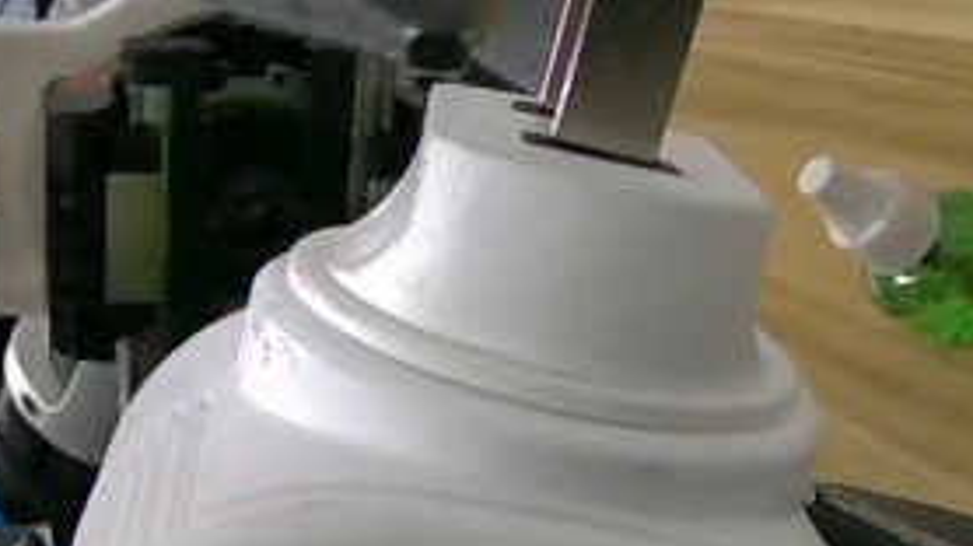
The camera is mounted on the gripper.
Operator: Quick check: the small white cap wider than 1.4 in? Yes or no?
Robot: No.
Operator: What is the distance between the camera and the green bottle (inches)?
Robot: I'd say 16.0 in.
Operator: Tell me how far into the scene the small white cap sits, measured from the camera. Answer in inches.
Robot: Approximately 15.8 in.
Operator: Please estimate the real-world length of the small white cap, taking its longest visible dimension. Answer in inches.
Robot: I'd guess 1.7 in.
